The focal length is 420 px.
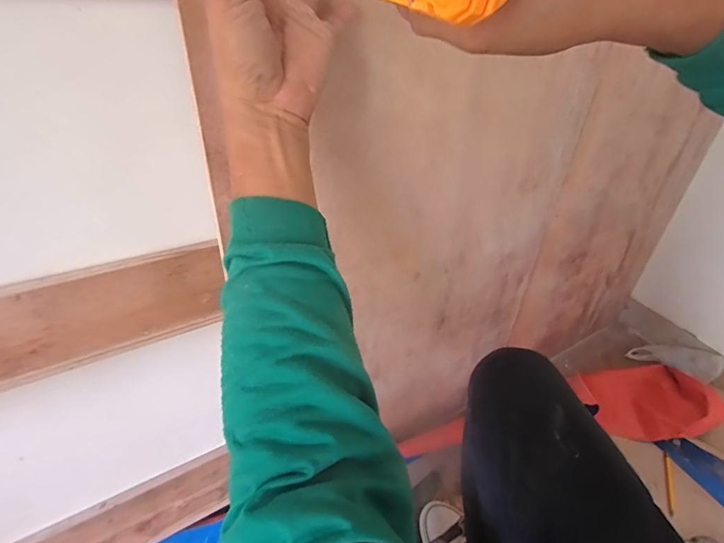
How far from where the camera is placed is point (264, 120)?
0.32 m

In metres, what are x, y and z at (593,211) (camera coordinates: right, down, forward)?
(0.509, -0.132, 0.881)

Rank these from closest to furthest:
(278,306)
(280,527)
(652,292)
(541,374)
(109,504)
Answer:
(280,527) < (278,306) < (541,374) < (109,504) < (652,292)

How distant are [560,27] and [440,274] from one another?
52.8 centimetres

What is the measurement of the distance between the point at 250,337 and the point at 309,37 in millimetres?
236

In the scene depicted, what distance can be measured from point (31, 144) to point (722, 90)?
575 mm

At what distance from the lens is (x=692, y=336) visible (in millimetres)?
1182

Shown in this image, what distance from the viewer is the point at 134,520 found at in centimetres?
74.0

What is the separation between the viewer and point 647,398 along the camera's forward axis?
108.2 cm

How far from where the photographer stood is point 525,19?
205 mm

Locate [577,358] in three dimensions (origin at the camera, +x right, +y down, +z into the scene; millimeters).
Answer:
(646, 259, 1204)

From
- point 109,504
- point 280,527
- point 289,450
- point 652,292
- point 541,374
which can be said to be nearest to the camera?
point 280,527

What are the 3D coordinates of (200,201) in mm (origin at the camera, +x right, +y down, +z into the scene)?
(-189, -83, 530)

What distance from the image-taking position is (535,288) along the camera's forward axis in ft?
3.09

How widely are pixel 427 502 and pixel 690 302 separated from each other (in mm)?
928

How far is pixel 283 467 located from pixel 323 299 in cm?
11.4

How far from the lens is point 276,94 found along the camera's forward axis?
32.2cm

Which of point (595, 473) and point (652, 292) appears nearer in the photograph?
point (595, 473)

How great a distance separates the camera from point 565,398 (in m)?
0.53

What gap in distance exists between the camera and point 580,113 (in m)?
0.67

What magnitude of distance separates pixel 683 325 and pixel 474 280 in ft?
2.83

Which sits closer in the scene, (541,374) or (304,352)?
(304,352)

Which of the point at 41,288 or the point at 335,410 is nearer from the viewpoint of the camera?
the point at 335,410
